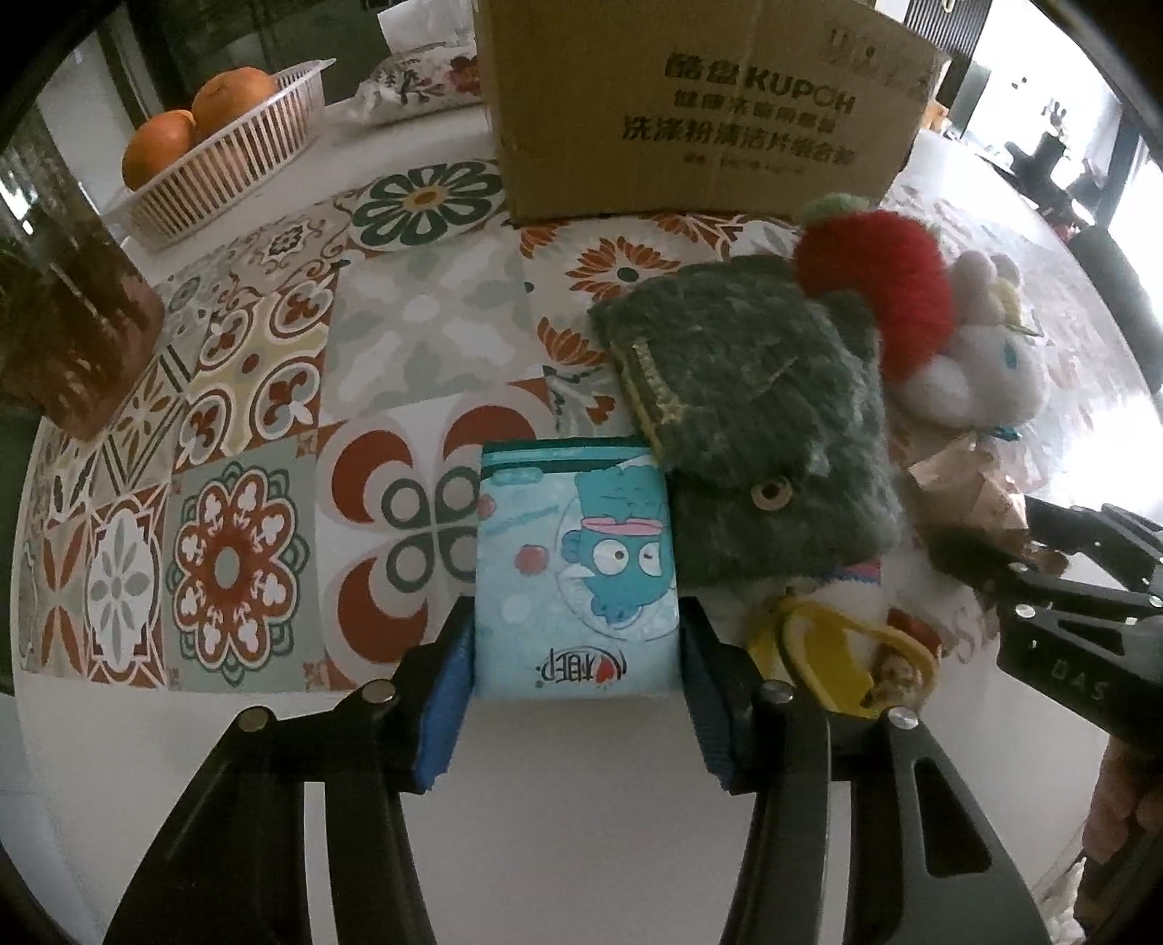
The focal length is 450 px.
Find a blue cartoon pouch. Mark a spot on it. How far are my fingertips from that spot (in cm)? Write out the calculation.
Where the fingertips would meet: at (575, 610), depth ~ 13.1 cm
Blue cartoon pouch: at (578, 568), depth ~ 10.6 cm
Forward = object depth - fingertip depth = 10.6 - 13.1 = -2.5 cm
Right of the fingertips ~ 0.1 cm
Down from the fingertips ~ -1.7 cm
Distance = sqrt(forward**2 + right**2 + down**2) = sqrt((-2.5)**2 + 0.1**2 + (-1.7)**2) = 3.0 cm
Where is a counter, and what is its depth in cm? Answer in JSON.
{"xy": [582, 800], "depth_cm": 11.3}
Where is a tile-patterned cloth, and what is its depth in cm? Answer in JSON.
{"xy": [240, 408], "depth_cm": 15.9}
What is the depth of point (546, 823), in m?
0.11
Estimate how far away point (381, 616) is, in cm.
13.2
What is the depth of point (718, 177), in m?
0.17
